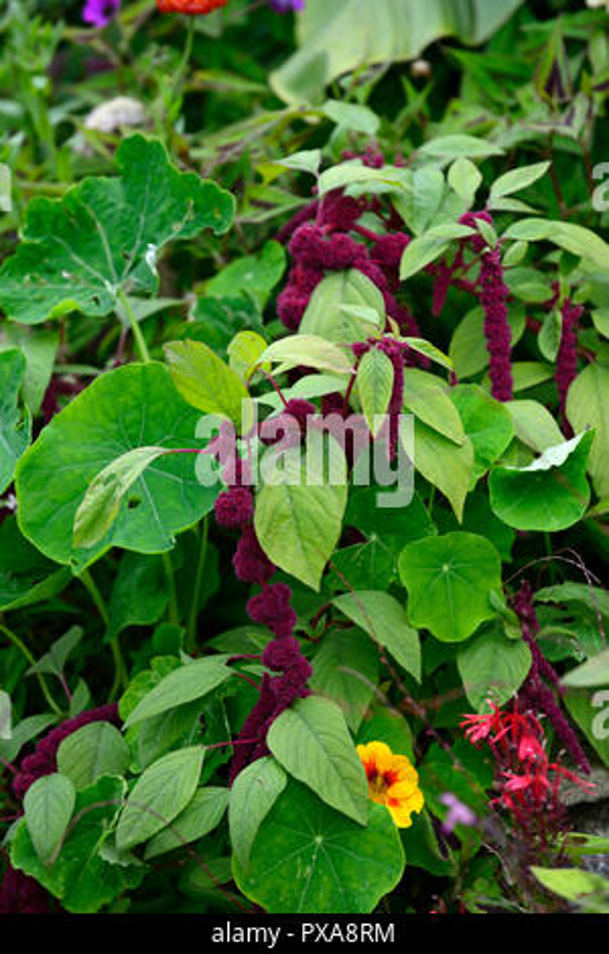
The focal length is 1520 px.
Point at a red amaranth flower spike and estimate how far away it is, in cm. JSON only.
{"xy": [538, 674], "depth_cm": 96.2}
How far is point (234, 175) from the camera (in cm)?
131.9
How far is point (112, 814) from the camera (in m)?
0.945
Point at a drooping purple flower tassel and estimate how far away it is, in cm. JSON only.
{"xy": [273, 685], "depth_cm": 92.4}
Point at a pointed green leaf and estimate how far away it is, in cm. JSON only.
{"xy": [321, 756], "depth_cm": 89.1}
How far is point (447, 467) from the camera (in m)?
0.956
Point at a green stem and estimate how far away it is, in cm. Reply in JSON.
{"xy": [197, 587], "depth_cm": 108.0}
